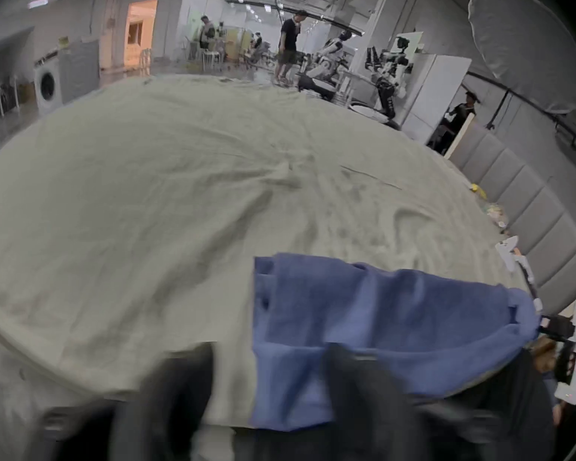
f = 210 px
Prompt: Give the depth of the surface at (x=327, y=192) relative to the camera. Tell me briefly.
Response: Its depth is about 0.286 m.

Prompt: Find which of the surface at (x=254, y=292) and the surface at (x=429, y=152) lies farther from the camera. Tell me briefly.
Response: The surface at (x=429, y=152) is deeper.

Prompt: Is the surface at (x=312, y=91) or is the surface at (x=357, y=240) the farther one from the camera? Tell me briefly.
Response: The surface at (x=312, y=91) is further away.

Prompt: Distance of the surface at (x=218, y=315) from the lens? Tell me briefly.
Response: About 0.137 m from the camera.

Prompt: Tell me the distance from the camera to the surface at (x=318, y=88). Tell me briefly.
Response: The surface at (x=318, y=88) sits about 3.254 m away.

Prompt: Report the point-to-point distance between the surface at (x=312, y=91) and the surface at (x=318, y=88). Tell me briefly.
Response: I get 0.251 m.

